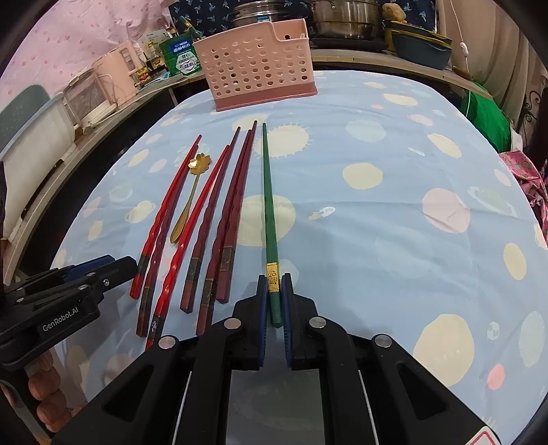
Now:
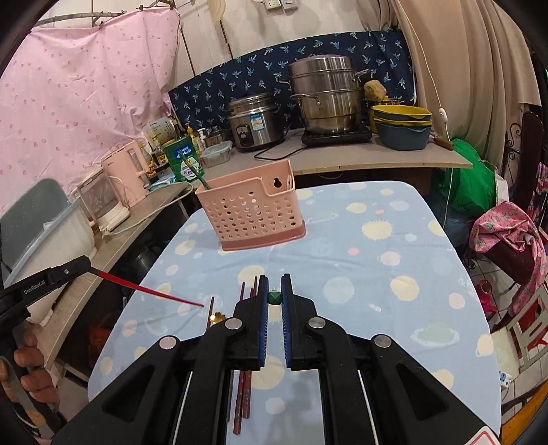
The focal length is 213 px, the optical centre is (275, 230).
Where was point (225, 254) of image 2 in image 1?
[219, 113]
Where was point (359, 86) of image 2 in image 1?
[378, 3]
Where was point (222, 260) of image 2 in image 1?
[215, 116]
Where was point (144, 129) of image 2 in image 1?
[139, 40]
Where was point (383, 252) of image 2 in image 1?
[412, 114]
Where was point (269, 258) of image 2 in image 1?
[273, 107]
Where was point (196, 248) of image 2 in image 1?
[185, 117]
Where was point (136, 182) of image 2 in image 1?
[127, 81]
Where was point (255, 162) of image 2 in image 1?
hidden
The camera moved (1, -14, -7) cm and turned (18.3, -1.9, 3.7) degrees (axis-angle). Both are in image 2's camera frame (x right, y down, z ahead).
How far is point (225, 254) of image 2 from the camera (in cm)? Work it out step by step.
In image 1: (219, 113)
Lens distortion: too large to triangulate
Depth by eye ≈ 45.0 cm
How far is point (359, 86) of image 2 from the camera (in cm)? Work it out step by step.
In image 1: (378, 3)
Lens distortion: too large to triangulate
Depth by eye ≈ 64.9 cm
